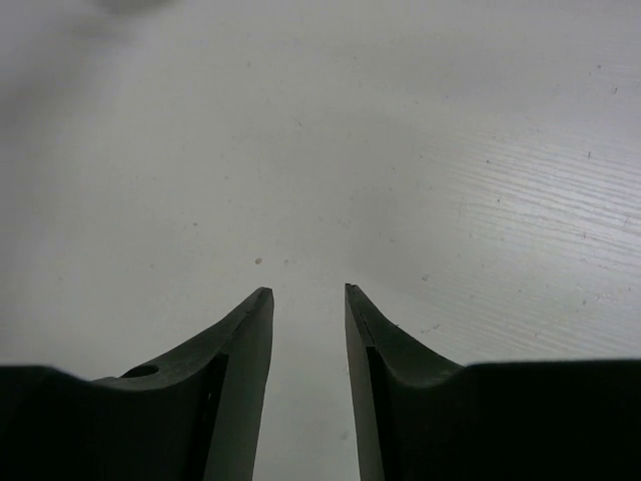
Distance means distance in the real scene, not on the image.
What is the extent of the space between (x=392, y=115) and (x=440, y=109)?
3.5 centimetres

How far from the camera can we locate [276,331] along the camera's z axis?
30.2cm

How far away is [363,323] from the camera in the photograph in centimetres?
10.3

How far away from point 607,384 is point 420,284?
0.245 metres

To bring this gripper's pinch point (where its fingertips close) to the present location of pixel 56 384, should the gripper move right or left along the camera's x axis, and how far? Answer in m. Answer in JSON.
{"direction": "left", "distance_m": 0.019}

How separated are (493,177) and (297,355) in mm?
187

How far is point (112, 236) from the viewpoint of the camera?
0.368m

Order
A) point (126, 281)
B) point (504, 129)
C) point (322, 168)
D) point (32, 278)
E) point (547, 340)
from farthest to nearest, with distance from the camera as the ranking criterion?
point (32, 278) > point (126, 281) > point (322, 168) > point (504, 129) > point (547, 340)

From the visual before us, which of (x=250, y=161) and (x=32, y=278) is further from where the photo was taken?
(x=32, y=278)

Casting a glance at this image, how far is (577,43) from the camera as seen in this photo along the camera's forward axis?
0.259 metres

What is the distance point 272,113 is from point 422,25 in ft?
0.437

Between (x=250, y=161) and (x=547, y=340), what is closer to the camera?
(x=547, y=340)

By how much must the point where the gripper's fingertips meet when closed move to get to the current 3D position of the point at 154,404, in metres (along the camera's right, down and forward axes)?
(-0.015, 0.000, -0.102)

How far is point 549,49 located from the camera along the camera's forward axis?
264mm

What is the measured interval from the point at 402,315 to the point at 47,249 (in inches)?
13.99

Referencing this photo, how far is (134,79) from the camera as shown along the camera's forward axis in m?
0.384

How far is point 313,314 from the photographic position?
0.295 m

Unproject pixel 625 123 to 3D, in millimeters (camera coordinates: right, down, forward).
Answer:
(189, -75, 244)

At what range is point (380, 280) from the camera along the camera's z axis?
282mm

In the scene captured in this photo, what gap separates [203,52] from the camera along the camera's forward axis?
36.0cm

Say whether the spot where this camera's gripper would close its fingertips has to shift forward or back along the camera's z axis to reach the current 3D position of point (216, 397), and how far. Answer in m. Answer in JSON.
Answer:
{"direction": "back", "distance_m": 0.078}

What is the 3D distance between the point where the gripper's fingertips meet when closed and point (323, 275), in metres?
0.147

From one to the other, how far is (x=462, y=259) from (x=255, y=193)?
0.548ft

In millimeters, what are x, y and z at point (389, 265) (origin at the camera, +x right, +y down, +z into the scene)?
(47, 15, 281)

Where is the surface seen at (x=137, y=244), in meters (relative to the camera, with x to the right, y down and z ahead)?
(-0.167, 0.001, 0.357)

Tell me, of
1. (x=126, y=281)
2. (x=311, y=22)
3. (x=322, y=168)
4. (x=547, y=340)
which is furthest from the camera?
(x=126, y=281)

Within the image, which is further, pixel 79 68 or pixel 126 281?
pixel 79 68
